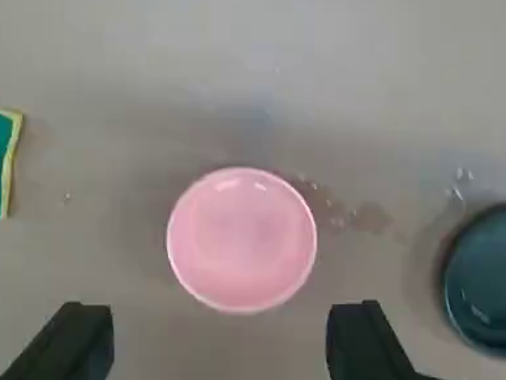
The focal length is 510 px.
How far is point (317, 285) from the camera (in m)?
0.516
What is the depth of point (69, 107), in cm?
47.9
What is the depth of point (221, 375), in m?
0.532
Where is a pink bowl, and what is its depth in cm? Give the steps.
Location: (241, 226)
Edges: (167, 240), (316, 240)
Apparent size = 316 - 167 = 149 px
Physical size ≈ 13.6 cm
Distance = focal length · physical size / apparent size = 510 · 13.6 / 149 = 46.6 cm
